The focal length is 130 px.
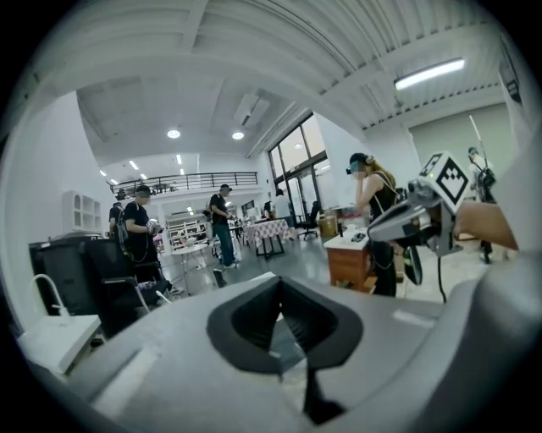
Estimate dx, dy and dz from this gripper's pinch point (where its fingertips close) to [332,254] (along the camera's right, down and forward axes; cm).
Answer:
(57.1, 38.5, 114.9)

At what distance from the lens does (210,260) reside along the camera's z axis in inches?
125.12

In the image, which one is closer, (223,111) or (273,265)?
(273,265)

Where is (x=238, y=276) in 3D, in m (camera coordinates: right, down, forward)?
(-0.662, 1.072, 1.979)

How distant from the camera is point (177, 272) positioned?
233.8 cm

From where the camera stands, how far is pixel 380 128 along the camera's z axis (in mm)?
2322

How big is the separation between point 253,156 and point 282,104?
3483 millimetres

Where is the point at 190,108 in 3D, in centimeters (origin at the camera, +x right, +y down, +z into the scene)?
(-341.4, -415.6, 360.7)

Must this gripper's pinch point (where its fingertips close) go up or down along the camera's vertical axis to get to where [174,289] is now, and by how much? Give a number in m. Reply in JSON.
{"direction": "down", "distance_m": 1.127}

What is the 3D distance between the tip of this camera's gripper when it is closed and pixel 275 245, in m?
3.42

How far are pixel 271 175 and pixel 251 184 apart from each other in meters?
1.25

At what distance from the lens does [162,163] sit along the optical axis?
17.307ft

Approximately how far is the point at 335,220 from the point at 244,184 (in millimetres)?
5232

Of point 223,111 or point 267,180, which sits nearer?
point 223,111

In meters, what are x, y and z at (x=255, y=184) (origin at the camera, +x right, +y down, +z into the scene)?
(-1.276, -1.668, 7.166)

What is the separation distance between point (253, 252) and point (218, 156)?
5836mm

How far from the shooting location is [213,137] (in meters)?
5.75

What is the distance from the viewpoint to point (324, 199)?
4.58 m

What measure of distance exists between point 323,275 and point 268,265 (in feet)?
3.40

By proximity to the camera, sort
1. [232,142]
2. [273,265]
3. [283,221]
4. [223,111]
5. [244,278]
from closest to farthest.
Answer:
[244,278], [273,265], [283,221], [223,111], [232,142]

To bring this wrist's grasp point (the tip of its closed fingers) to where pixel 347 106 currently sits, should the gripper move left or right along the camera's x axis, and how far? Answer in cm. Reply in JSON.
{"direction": "right", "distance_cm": 132.4}

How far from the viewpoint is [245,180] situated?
695.6 centimetres

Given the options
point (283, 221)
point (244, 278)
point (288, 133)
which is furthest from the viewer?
point (288, 133)

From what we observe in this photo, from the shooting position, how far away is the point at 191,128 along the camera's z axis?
183.76 inches

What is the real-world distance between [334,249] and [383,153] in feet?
9.97

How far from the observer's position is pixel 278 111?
177.12 inches

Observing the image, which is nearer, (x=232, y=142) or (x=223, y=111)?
(x=223, y=111)
